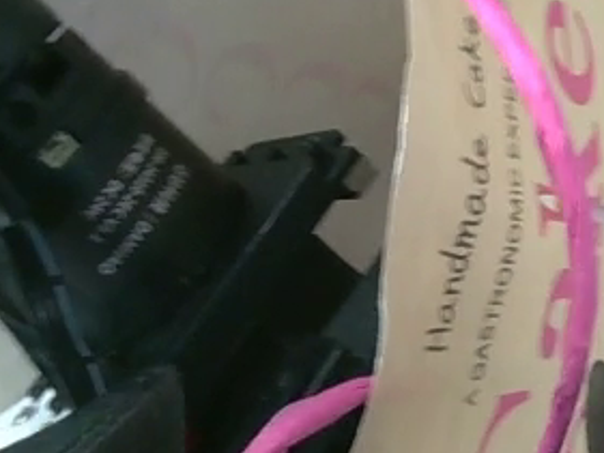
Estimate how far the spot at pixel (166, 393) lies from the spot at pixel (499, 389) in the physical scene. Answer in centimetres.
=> 6.4
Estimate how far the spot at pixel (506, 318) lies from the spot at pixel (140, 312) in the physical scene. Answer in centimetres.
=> 7.8
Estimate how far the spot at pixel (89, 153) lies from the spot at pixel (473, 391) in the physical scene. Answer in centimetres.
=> 9.0
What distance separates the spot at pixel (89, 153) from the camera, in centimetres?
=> 17.7
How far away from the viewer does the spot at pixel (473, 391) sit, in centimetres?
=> 15.5
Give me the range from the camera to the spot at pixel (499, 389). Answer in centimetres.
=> 15.9
